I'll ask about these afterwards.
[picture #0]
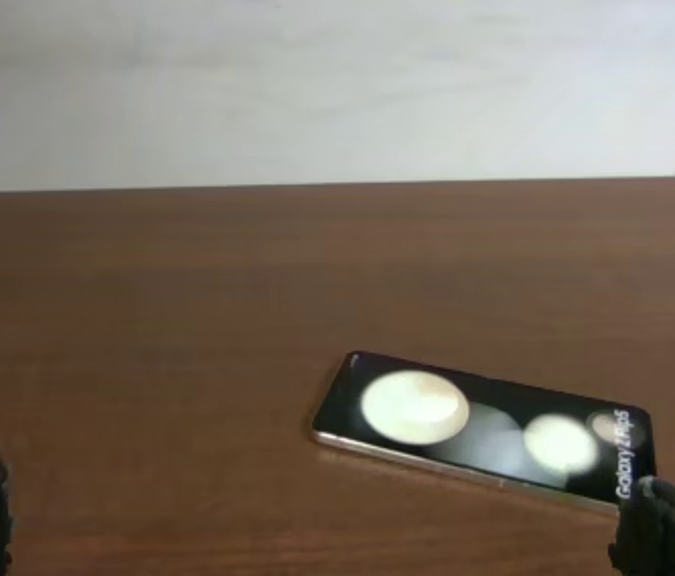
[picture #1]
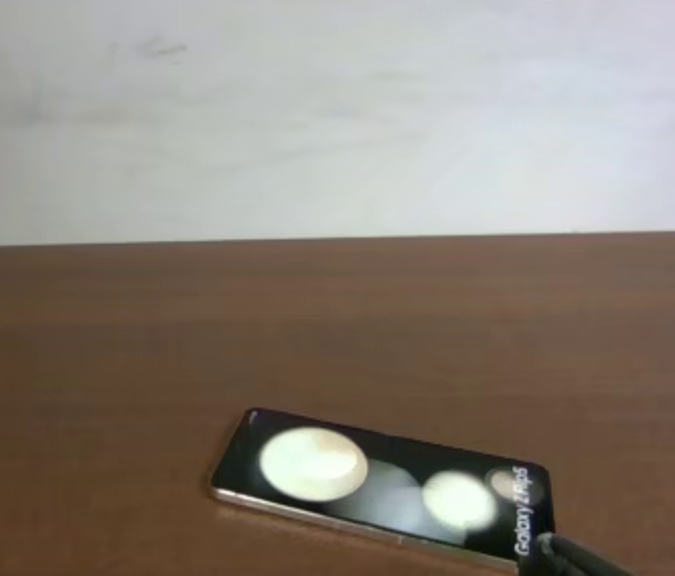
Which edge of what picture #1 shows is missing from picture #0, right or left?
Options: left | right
right

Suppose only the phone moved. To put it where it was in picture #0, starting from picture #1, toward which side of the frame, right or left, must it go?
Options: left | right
right

